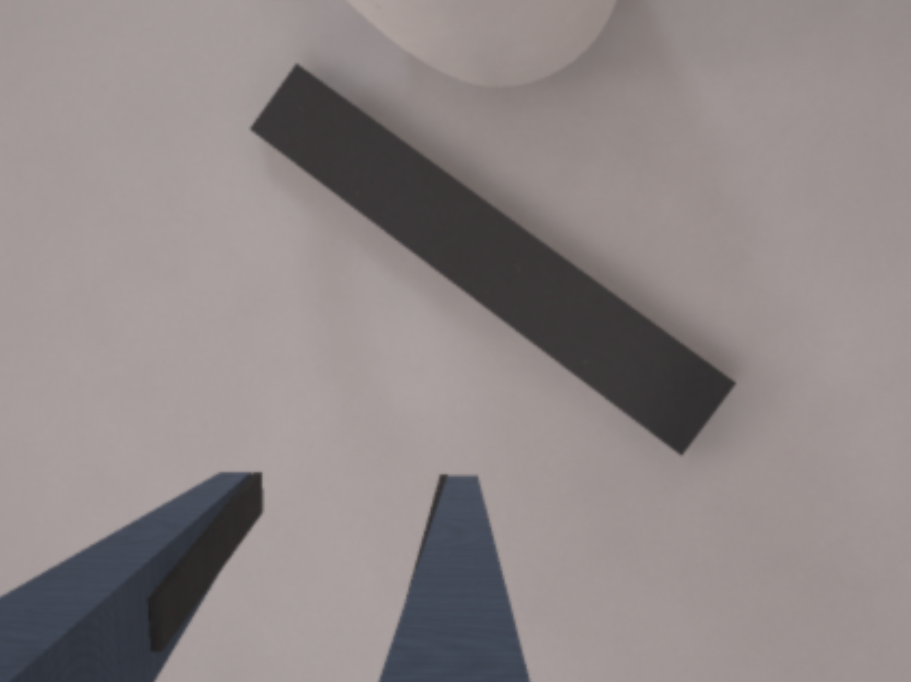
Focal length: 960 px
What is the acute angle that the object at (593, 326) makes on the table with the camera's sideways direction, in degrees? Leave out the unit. 37
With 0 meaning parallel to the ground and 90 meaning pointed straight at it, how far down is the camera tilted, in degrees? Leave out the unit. 75
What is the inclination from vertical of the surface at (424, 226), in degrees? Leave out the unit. 90
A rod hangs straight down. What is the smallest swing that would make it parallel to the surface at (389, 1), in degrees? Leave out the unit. 0
